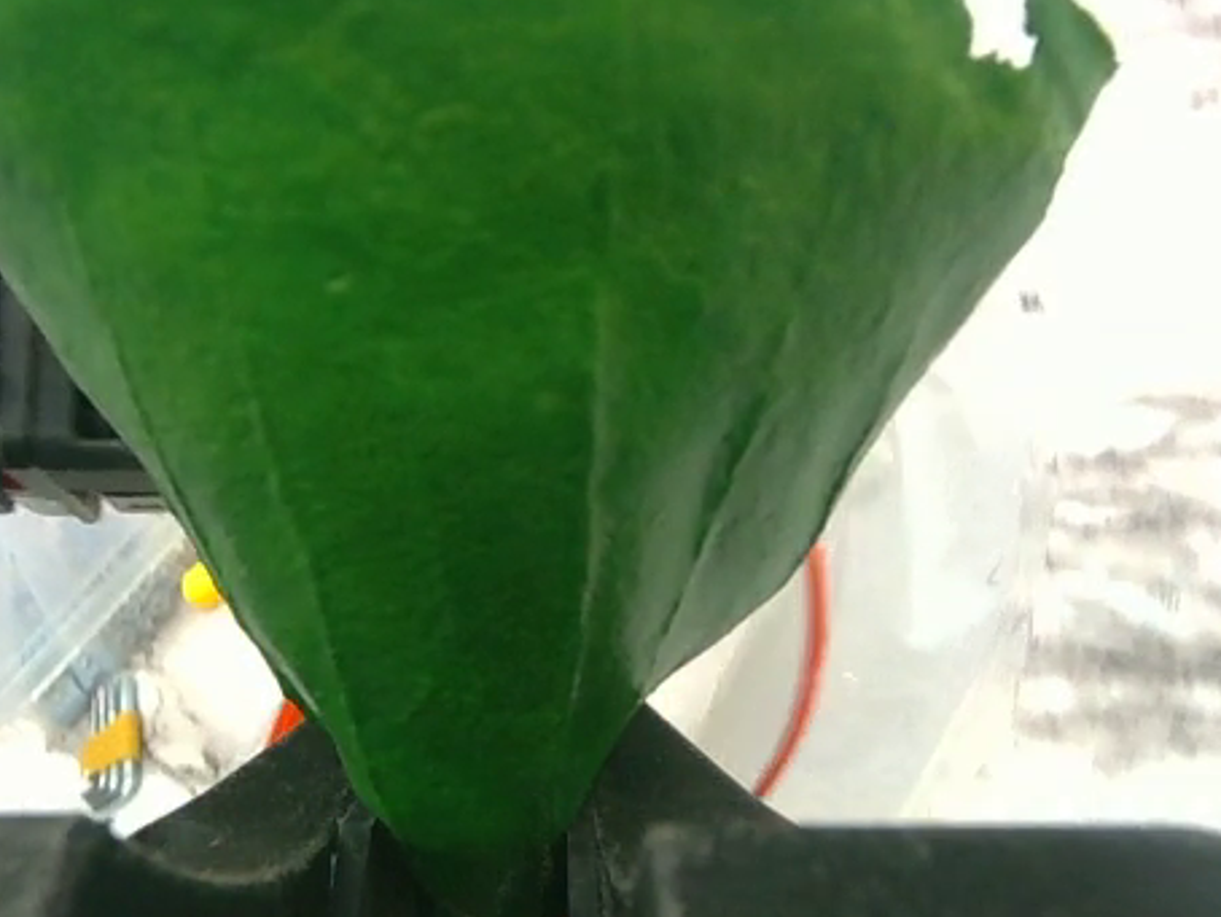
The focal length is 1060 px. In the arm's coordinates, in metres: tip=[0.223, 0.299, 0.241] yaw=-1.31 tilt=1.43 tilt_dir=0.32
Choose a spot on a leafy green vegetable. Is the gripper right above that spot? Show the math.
Leafy green vegetable: pixel (501, 219)
Spot straight below the gripper: (851, 907)
Gap right in the image ≈ 0.044 m, ignoring height (the point only appears left of the landing spot because of the viewpoint)
Gap up in the image ≈ -0.016 m, ignoring height (the point only appears above the landing spot because of the viewpoint)
Image right, in the arm's axes = (cos(yaw), sin(yaw)) = (cos(-1.31), sin(-1.31)) = (0.258, -0.966)
Image up, in the arm's axes = (-sin(yaw), cos(yaw)) = (0.966, 0.258)
Move = gap right * image right + gap up * image up = 0.044 * (0.258, -0.966) + (-0.016) * (0.966, 0.258) = (-0.004, -0.047) m
New position = tip + move = (0.223, 0.299) + (-0.004, -0.047) = (0.219, 0.252) m
Length of the move = sqrt((-0.004)^2 + (-0.047)^2) = 0.047 m
Lined up (within 0.02 m)? 0.047 >= 0.02, so no
